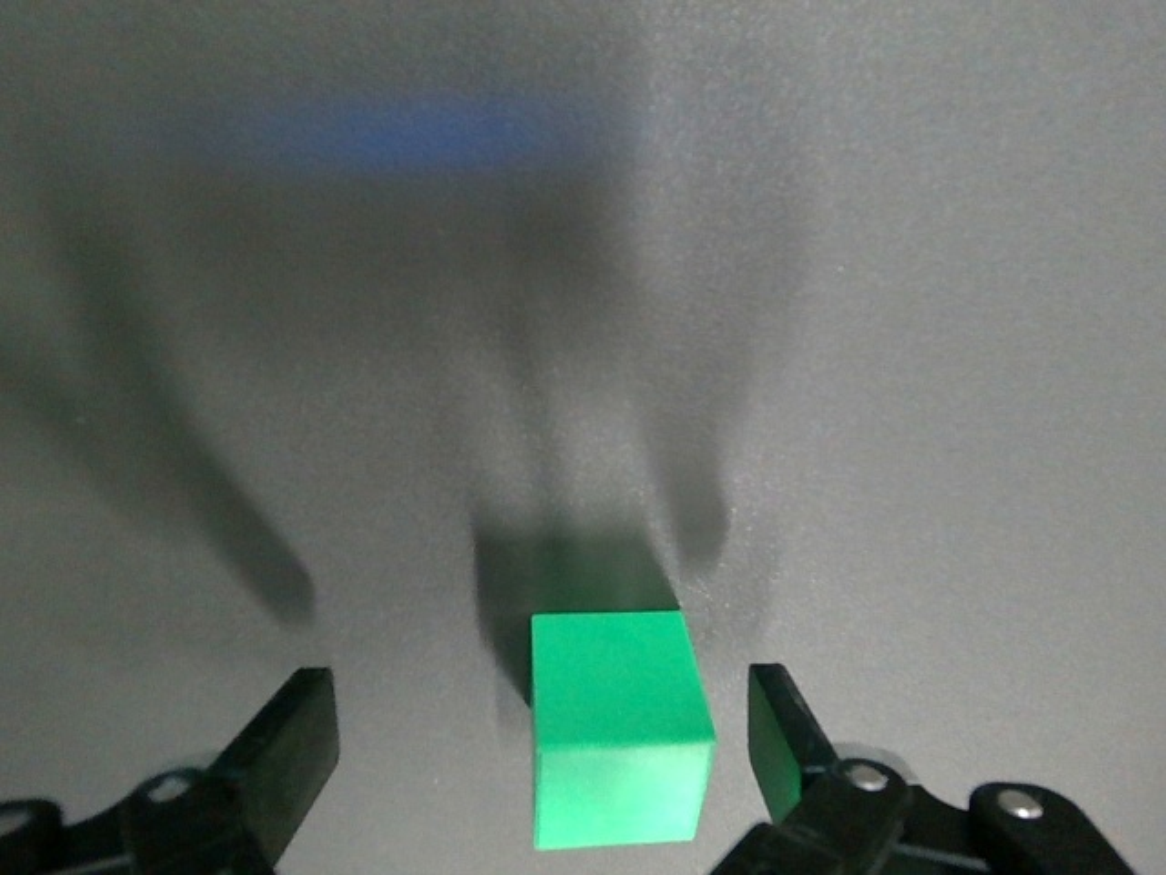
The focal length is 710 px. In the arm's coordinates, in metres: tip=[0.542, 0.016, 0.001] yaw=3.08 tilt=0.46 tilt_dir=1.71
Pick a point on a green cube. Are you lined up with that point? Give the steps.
Green cube: pixel (618, 748)
Where the gripper would land: (544, 712)
Offset right in the image ≈ 0.014 m
Offset up in the image ≈ 0.021 m, ignoring height (the point only appears below the landing spot because of the viewpoint)
Image right, in the arm's axes = (cos(yaw), sin(yaw)) = (cos(3.08), sin(3.08)) = (-0.998, 0.062)
Image up, in the arm's axes = (-sin(yaw), cos(yaw)) = (-0.062, -0.998)
Move = offset right × image right + offset up × image up = 0.014 × (-0.998, 0.062) + 0.021 × (-0.062, -0.998) = (-0.015, -0.020) m
Target = tip + move = (0.542, 0.016) + (-0.015, -0.020) = (0.527, -0.004) m
Length of the move = √((-0.015)² + (-0.020)²) = 0.025 m
Lined up (within 0.02 m)? 0.025 ≥ 0.02, so no
